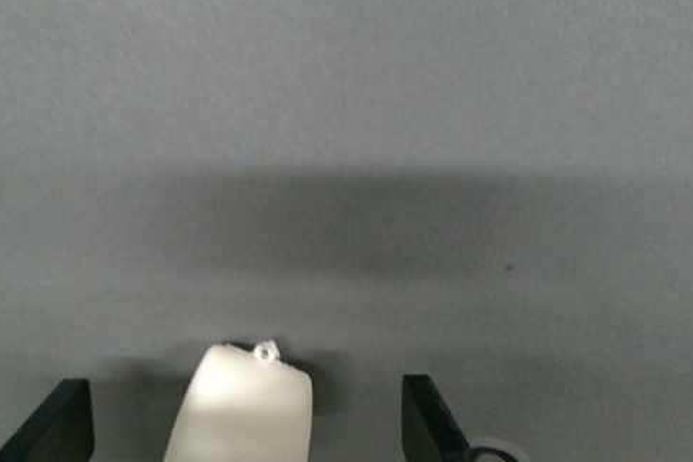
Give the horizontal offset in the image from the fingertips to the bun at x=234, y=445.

2 mm left.

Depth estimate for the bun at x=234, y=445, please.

Approximately 141 mm.

